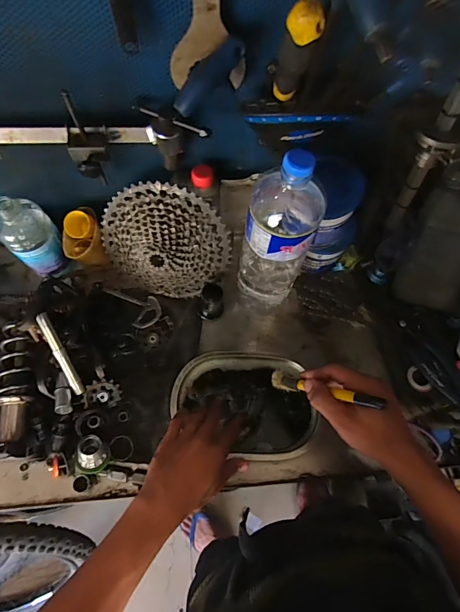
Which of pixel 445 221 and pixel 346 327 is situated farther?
pixel 346 327

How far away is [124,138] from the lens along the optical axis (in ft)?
1.486

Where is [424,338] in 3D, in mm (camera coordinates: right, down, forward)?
(293, 49, 572)

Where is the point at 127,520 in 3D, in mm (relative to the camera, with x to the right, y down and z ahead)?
(-110, 229, 406)

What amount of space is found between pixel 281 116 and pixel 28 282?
49.8 centimetres

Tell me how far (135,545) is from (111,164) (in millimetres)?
460

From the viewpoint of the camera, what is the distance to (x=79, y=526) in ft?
4.136

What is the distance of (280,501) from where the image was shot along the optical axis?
1276mm

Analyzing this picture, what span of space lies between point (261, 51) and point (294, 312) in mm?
382

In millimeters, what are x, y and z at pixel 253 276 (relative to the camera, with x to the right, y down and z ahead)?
(39, -50, 637)

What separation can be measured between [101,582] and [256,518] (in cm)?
101.6

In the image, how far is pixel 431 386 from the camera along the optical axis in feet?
1.787

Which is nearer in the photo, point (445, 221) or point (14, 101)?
point (14, 101)

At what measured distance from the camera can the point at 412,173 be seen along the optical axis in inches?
19.83

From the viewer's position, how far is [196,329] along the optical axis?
2.044 ft

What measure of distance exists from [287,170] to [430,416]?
1.441 ft

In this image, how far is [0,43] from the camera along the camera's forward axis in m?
0.375

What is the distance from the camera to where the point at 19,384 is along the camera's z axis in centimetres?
55.7

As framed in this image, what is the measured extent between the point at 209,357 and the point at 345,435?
0.240 meters

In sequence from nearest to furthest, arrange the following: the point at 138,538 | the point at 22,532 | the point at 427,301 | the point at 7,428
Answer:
the point at 138,538 < the point at 7,428 < the point at 427,301 < the point at 22,532

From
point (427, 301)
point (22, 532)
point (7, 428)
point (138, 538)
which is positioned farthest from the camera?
point (22, 532)

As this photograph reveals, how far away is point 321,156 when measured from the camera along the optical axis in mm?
537

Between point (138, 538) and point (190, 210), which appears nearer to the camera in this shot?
point (138, 538)
